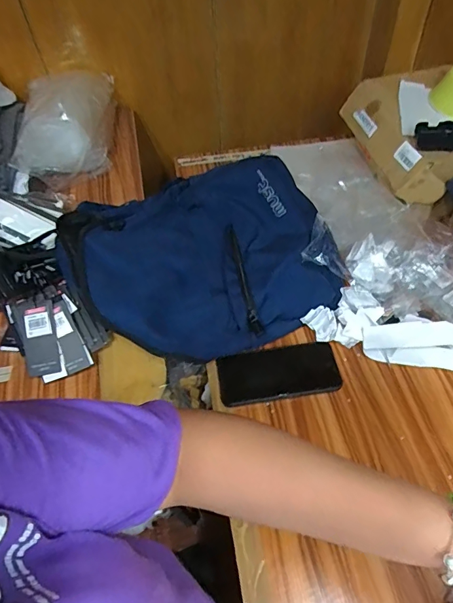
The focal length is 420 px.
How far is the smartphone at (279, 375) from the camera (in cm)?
60.4
